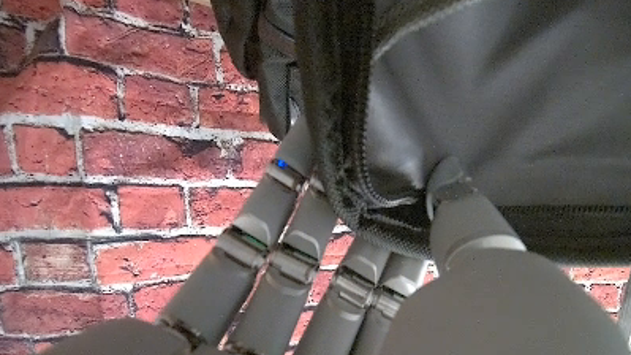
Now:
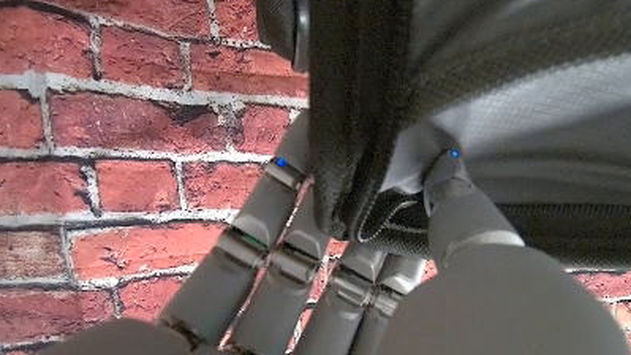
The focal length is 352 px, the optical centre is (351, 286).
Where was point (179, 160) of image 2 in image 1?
[187, 186]
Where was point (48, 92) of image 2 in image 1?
[81, 131]
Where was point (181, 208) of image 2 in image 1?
[187, 225]
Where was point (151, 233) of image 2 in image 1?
[161, 247]
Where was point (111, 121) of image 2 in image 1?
[132, 153]
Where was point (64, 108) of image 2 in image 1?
[94, 144]
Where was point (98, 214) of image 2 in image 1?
[119, 231]
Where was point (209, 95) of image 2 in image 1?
[213, 132]
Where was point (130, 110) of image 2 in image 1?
[147, 144]
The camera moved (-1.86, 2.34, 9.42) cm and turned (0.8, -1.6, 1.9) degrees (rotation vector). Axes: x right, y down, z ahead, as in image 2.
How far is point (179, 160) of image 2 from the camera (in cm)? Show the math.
In image 1: (187, 186)
Lens distortion: small, but non-square pixels can throw off triangulation
Estimated depth ~ 45.2 cm
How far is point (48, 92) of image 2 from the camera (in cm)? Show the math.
In image 1: (81, 131)
Lens distortion: small, but non-square pixels can throw off triangulation
Estimated depth ~ 38.3 cm
